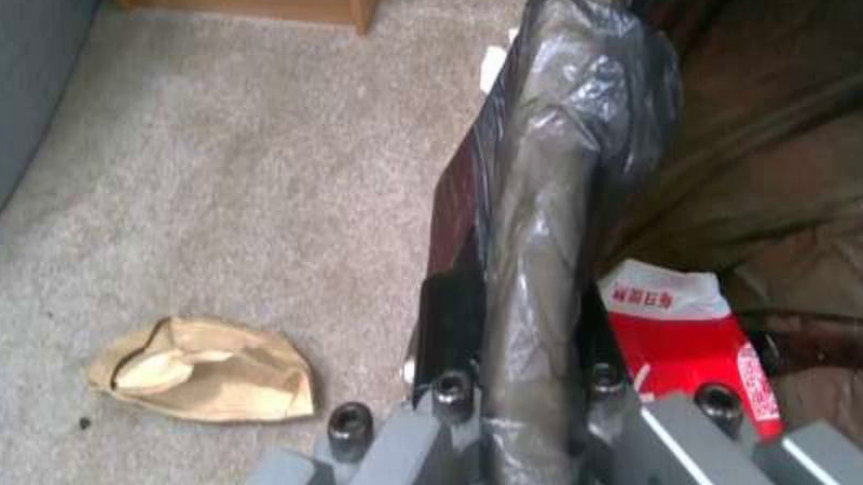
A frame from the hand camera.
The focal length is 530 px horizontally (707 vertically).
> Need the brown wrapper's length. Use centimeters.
22.4
